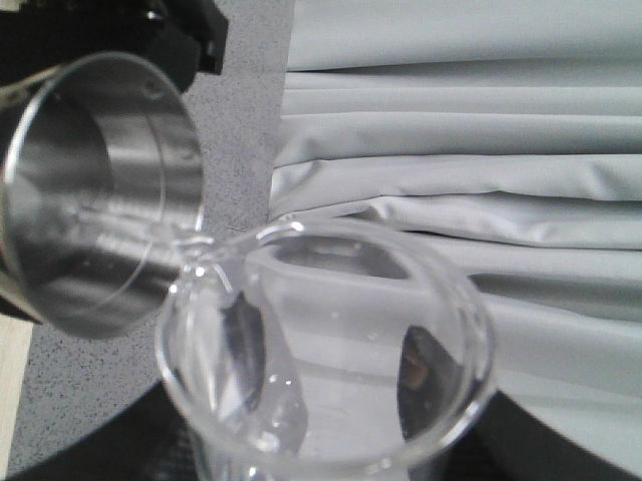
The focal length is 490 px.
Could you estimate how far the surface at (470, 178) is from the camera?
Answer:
19.8 in
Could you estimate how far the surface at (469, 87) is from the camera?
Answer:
21.0 in
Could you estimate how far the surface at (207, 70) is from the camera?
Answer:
6.2 in
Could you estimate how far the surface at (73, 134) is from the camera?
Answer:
3.6 in
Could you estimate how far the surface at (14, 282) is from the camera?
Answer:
2.6 in
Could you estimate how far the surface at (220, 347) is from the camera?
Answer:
4.0 in
